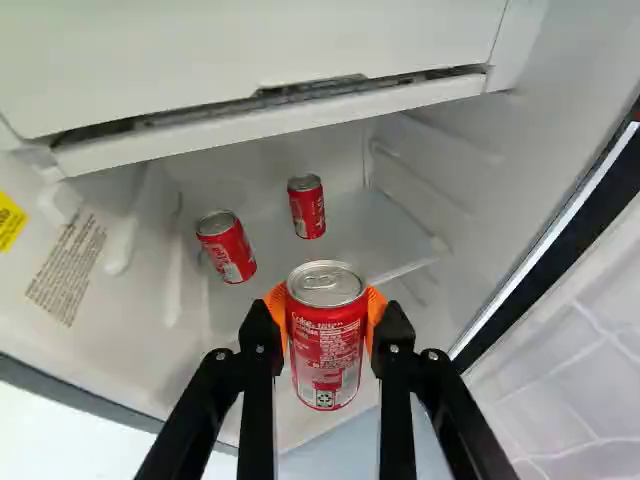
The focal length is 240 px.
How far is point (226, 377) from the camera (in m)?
0.114
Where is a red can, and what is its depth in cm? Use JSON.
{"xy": [221, 234], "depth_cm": 30.4}
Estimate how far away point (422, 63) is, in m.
0.180
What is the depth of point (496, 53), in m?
0.201
